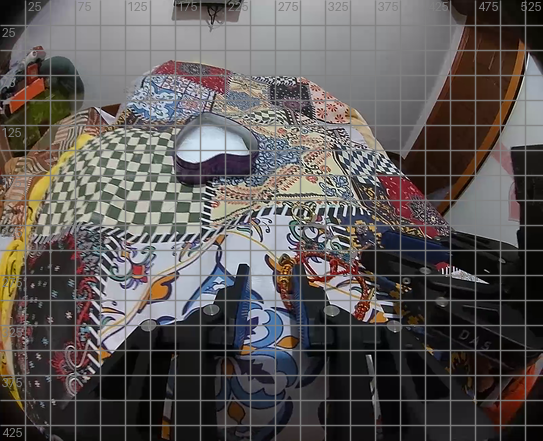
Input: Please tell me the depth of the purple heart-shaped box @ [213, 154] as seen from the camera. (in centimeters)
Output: 22.0
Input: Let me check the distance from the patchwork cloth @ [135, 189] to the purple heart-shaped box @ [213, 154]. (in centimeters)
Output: 9.8
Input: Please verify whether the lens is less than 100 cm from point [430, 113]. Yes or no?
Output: no
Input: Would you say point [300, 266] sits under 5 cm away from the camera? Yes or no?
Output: no
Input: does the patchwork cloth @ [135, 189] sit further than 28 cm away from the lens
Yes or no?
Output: no
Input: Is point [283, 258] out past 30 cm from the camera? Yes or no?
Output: no
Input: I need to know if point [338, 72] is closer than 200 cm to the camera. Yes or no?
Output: yes
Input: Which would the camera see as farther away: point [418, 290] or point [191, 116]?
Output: point [191, 116]
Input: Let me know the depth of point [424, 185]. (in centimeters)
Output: 158.5
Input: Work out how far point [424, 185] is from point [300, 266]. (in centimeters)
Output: 208.3
